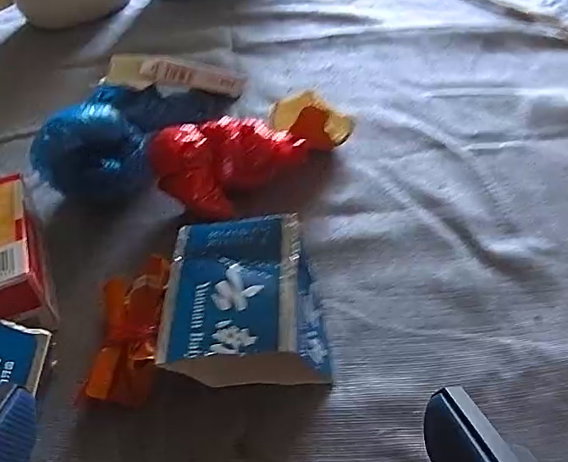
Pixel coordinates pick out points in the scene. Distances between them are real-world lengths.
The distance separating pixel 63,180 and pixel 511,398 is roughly 0.267 metres.
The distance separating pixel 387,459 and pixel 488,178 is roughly 0.193 metres.
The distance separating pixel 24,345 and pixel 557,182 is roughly 0.325 metres.
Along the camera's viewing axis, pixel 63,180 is 0.286 metres out.
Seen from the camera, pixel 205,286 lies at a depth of 0.219 metres.
